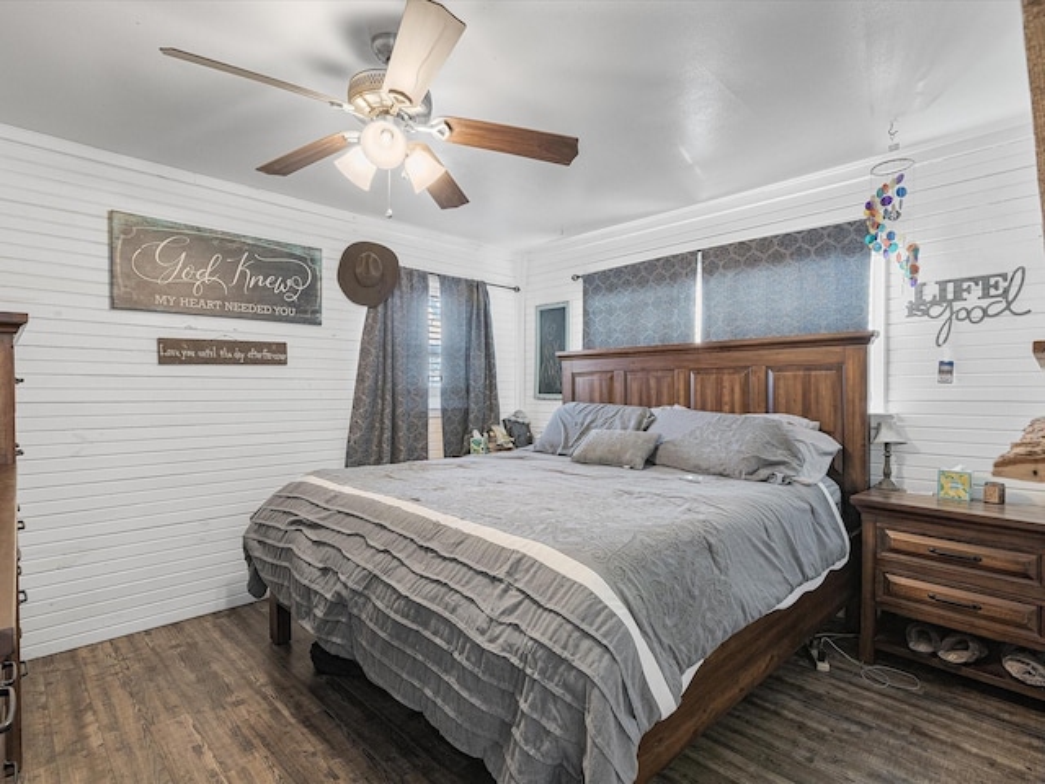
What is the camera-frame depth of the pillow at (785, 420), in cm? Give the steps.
Edge pixels: (750, 414), (820, 427)
Physical size across the view: about 38.8 cm
Size in the image = sqrt((820 - 750)^2 + (427 - 414)^2) = 71 px
Focal length: about 570 px
Depth = focal length * physical size / size in the image = 570 * 38.8 / 71 = 311.5 cm
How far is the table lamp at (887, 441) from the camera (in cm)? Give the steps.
Edge pixels: (892, 415), (883, 489)
Physical size across the view: about 37.7 cm
Size in the image = sqrt((892 - 883)^2 + (489 - 415)^2) = 75 px
Depth = focal length * physical size / size in the image = 570 * 37.7 / 75 = 286.5 cm
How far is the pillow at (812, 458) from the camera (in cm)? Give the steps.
Edge pixels: (811, 429), (811, 484)
Physical size across the view: about 27.6 cm
Size in the image = 484 - 429 = 55 px
Depth = focal length * physical size / size in the image = 570 * 27.6 / 55 = 286.0 cm
